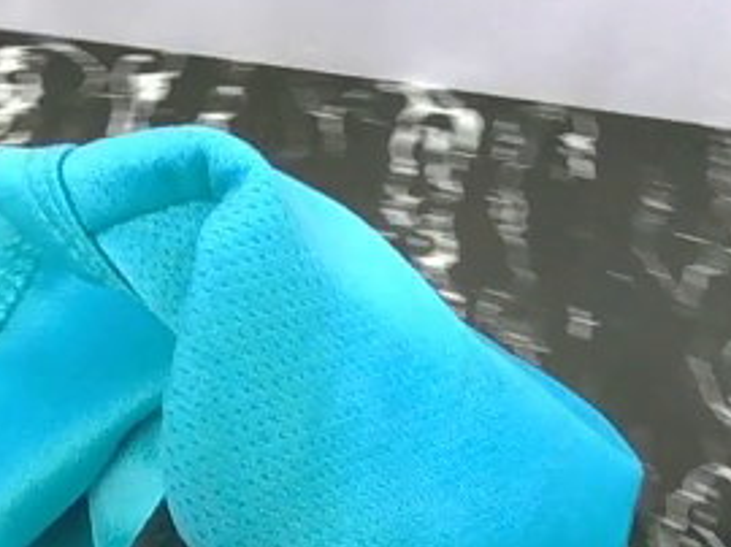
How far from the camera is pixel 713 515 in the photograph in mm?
536

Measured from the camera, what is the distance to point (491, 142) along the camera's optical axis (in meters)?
0.608

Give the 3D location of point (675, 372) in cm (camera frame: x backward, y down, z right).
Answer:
(-56.5, 5.2, 15.9)

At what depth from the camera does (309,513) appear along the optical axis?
0.392ft

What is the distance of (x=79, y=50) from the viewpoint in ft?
1.963

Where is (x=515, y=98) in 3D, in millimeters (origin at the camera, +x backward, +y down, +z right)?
(-622, -97, 83)

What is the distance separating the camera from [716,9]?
547 millimetres

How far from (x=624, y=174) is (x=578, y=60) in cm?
6.9

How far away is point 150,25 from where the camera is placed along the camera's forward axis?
0.588 meters

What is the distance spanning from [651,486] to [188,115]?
31.4cm

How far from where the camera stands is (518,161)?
0.605m

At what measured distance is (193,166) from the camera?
5.28 inches

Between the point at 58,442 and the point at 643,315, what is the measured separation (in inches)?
18.41

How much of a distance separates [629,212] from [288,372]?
0.504 meters

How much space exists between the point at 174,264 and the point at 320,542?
0.134 ft

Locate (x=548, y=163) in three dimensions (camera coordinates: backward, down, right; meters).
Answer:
(-0.607, -0.059, 0.099)

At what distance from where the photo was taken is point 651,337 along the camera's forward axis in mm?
572
